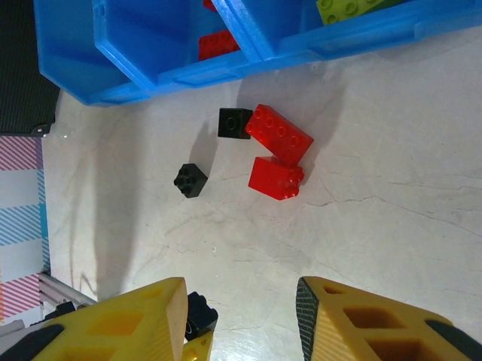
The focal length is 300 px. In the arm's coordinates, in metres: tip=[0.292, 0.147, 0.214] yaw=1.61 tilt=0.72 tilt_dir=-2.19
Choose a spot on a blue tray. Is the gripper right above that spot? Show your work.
Blue tray: at (113, 52)
Spot straight below the gripper: (374, 212)
Offset right in the picture: about -0.224 m
Offset up in the picture: about 0.160 m
Picture right, in the arm's axes = (cos(yaw), sin(yaw)) = (cos(1.61), sin(1.61)) = (-0.039, 0.999)
Picture up, in the arm's axes = (-sin(yaw), cos(yaw)) = (-0.999, -0.039)
Move = offset right * picture right + offset up * picture up = -0.224 * (-0.039, 0.999) + 0.160 * (-0.999, -0.039) = (-0.151, -0.230) m
Target = tip + move = (0.292, 0.147) + (-0.151, -0.230) = (0.141, -0.083) m
Distance to move = sqrt((-0.151)^2 + (-0.230)^2) = 0.275 m
Lined up (within 0.02 m)? 0.275 >= 0.02, so no
